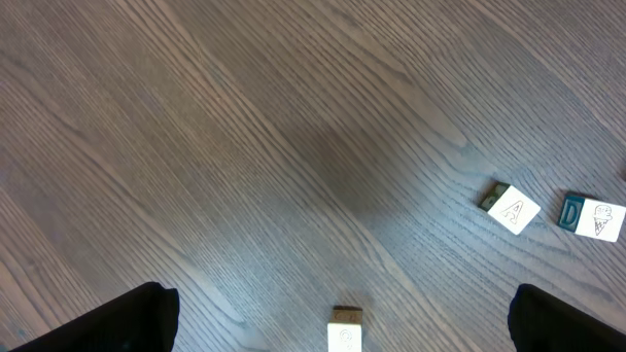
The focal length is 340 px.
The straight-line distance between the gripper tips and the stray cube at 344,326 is 22.7 centimeters.
